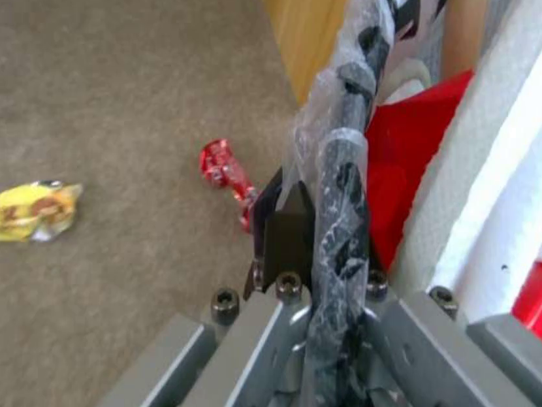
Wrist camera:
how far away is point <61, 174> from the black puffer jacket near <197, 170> The camera can't see the black puffer jacket from here.
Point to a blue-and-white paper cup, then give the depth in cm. The camera can't see the blue-and-white paper cup from here.
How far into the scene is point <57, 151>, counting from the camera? 44.9 cm from the camera.
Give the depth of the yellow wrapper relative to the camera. Roughly 38.8 cm from the viewpoint.
